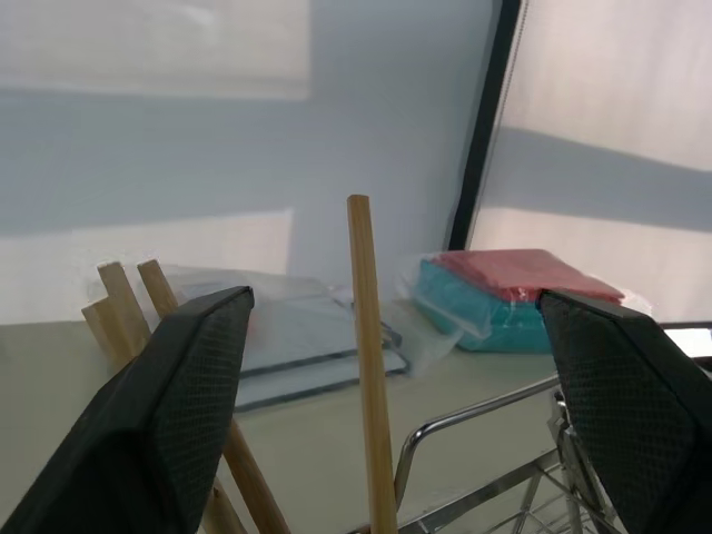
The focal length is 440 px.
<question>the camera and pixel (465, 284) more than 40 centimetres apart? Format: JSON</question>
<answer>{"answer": true}</answer>
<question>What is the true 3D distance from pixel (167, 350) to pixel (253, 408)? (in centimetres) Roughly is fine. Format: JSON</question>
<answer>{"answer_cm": 34}</answer>
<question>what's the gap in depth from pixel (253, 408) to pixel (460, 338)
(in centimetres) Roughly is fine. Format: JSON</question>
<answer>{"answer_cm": 14}</answer>
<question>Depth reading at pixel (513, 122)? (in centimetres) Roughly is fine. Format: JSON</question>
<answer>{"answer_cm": 90}</answer>
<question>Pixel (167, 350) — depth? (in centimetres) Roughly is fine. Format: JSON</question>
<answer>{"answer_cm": 7}</answer>
